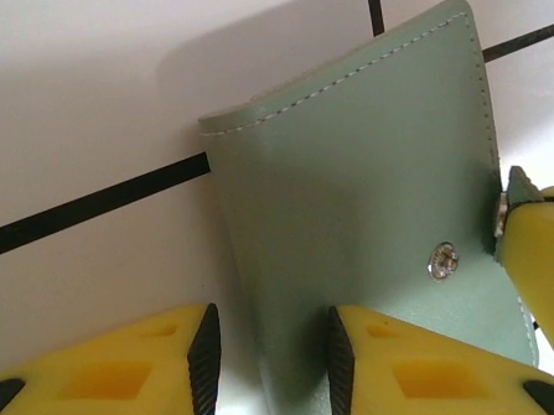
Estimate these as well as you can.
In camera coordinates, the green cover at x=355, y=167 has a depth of 4 in.
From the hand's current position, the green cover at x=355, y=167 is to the right.
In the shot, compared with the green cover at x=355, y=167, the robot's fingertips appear lower.
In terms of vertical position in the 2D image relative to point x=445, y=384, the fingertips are further up.
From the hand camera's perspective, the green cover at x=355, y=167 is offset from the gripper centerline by 1 in up.
